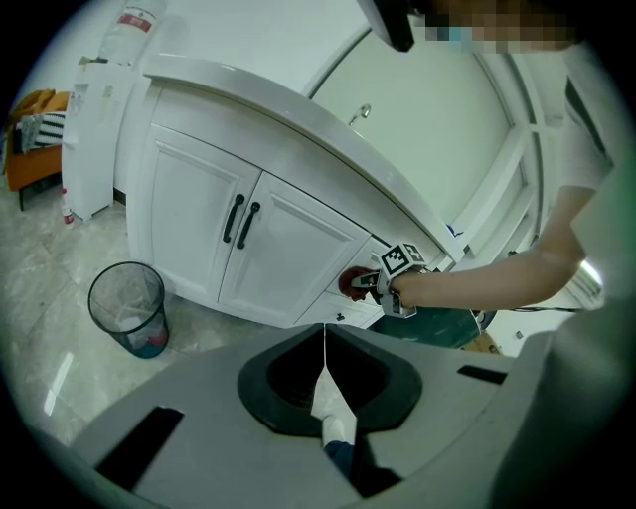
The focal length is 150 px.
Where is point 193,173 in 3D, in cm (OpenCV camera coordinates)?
(-25.5, -16.0, 22.6)

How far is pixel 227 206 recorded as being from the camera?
0.915ft

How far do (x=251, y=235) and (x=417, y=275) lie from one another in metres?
0.372

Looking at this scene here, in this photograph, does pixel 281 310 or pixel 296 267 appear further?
pixel 281 310

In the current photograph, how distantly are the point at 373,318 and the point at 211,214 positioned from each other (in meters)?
0.671

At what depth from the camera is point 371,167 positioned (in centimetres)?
23.6

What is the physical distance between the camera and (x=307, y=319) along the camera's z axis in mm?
533

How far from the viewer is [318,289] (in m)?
0.450

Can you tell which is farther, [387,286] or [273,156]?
[387,286]

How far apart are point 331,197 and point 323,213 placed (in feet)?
0.127

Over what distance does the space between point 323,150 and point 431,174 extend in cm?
106.0

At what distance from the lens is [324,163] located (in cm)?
26.2

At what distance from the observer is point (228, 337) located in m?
0.526

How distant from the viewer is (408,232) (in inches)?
14.89

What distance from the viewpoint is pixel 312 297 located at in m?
0.469

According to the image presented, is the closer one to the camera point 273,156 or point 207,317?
point 273,156

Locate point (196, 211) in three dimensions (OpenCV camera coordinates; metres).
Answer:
(-0.274, -0.092, 0.270)
